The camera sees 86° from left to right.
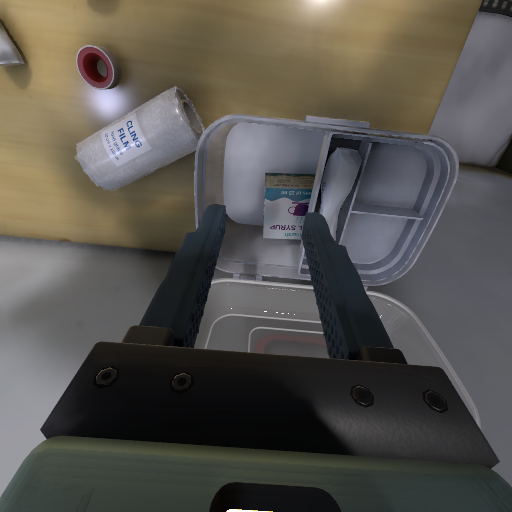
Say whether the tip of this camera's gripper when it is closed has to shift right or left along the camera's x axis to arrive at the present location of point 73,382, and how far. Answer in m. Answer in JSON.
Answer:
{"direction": "left", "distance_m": 0.041}

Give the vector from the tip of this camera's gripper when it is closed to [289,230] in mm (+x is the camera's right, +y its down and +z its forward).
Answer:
(31, -6, 126)

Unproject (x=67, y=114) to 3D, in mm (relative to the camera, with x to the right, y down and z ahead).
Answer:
(-195, -147, 284)

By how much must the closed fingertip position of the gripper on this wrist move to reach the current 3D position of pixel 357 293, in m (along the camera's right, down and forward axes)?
(0.032, 0.035, -0.066)

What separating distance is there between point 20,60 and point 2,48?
0.016 meters

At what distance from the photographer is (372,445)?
0.049 metres

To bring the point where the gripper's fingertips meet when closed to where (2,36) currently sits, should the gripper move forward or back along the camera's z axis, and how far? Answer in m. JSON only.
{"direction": "forward", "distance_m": 0.070}

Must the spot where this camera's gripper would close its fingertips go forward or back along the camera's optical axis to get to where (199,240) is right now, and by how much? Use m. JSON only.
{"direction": "back", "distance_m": 0.044}

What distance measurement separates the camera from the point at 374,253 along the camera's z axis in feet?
0.956

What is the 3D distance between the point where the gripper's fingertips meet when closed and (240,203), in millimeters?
170

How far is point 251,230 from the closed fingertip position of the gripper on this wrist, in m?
0.170

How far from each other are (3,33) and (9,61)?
0.020m

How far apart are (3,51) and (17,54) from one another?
0.039 feet

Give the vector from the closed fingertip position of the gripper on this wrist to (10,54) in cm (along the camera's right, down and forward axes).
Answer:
(-22.4, -15.8, 7.7)

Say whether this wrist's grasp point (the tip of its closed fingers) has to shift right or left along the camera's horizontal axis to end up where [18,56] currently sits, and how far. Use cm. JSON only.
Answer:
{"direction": "left", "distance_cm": 22.2}

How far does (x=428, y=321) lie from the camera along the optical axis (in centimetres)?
31.5

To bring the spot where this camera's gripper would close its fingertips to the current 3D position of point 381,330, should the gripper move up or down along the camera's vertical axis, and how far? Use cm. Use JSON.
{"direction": "down", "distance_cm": 4.5}

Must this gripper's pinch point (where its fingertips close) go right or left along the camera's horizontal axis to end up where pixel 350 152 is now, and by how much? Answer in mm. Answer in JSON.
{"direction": "right", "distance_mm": 70}

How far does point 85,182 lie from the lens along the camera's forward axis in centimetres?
32.4

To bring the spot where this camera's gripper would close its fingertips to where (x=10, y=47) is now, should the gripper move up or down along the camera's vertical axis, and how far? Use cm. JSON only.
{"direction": "up", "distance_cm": 16.3}
